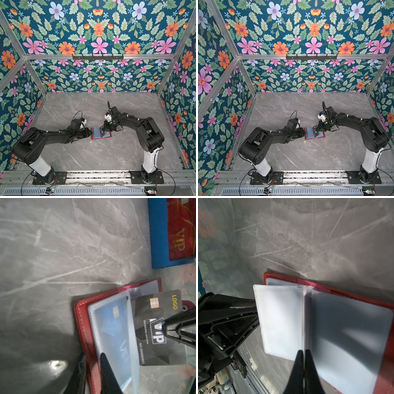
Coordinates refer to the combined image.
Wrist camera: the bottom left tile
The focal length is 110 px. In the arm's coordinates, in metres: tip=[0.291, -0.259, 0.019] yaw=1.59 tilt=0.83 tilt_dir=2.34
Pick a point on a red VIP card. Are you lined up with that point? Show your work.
Red VIP card: pixel (189, 226)
Spot straight below the gripper: (94, 357)
Offset right in the picture ≈ 0.139 m
Offset up in the picture ≈ 0.146 m
Picture right, in the arm's axes = (cos(yaw), sin(yaw)) = (cos(1.59), sin(1.59)) = (-0.019, 1.000)
Picture up, in the arm's axes = (-sin(yaw), cos(yaw)) = (-1.000, -0.019)
Move = offset right * picture right + offset up * picture up = 0.139 * (-0.019, 1.000) + 0.146 * (-1.000, -0.019) = (-0.149, 0.136) m
New position = tip + move = (0.291, -0.259) + (-0.149, 0.136) = (0.142, -0.123) m
Length of the move = sqrt((-0.149)^2 + 0.136^2) = 0.202 m
Lined up (within 0.02 m)? 0.202 >= 0.02, so no
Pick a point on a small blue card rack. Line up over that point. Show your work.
Small blue card rack: pixel (158, 232)
Spot straight below the gripper: (94, 357)
Offset right in the picture ≈ 0.116 m
Offset up in the picture ≈ 0.146 m
Picture right, in the arm's axes = (cos(yaw), sin(yaw)) = (cos(1.59), sin(1.59)) = (-0.019, 1.000)
Picture up, in the arm's axes = (-sin(yaw), cos(yaw)) = (-1.000, -0.019)
Move = offset right * picture right + offset up * picture up = 0.116 * (-0.019, 1.000) + 0.146 * (-1.000, -0.019) = (-0.148, 0.113) m
New position = tip + move = (0.291, -0.259) + (-0.148, 0.113) = (0.143, -0.146) m
Length of the move = sqrt((-0.148)^2 + 0.113^2) = 0.186 m
Lined up to begin with (within 0.02 m)? 0.186 >= 0.02, so no
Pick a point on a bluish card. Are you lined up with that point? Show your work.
Bluish card: pixel (112, 326)
Spot straight below the gripper: (94, 357)
Offset right in the picture ≈ 0.020 m
Offset up in the picture ≈ 0.023 m
Picture right, in the arm's axes = (cos(yaw), sin(yaw)) = (cos(1.59), sin(1.59)) = (-0.019, 1.000)
Picture up, in the arm's axes = (-sin(yaw), cos(yaw)) = (-1.000, -0.019)
Move = offset right * picture right + offset up * picture up = 0.020 * (-0.019, 1.000) + 0.023 * (-1.000, -0.019) = (-0.023, 0.020) m
New position = tip + move = (0.291, -0.259) + (-0.023, 0.020) = (0.268, -0.239) m
Length of the move = sqrt((-0.023)^2 + 0.020^2) = 0.030 m
Lined up (within 0.02 m)? 0.030 >= 0.02, so no
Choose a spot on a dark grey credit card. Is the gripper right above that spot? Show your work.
Dark grey credit card: pixel (154, 330)
Spot straight below the gripper: (94, 357)
Offset right in the picture ≈ 0.074 m
Offset up in the picture ≈ 0.015 m
Picture right, in the arm's axes = (cos(yaw), sin(yaw)) = (cos(1.59), sin(1.59)) = (-0.019, 1.000)
Picture up, in the arm's axes = (-sin(yaw), cos(yaw)) = (-1.000, -0.019)
Move = offset right * picture right + offset up * picture up = 0.074 * (-0.019, 1.000) + 0.015 * (-1.000, -0.019) = (-0.016, 0.074) m
New position = tip + move = (0.291, -0.259) + (-0.016, 0.074) = (0.275, -0.185) m
Length of the move = sqrt((-0.016)^2 + 0.074^2) = 0.076 m
Lined up (within 0.02 m)? 0.076 >= 0.02, so no
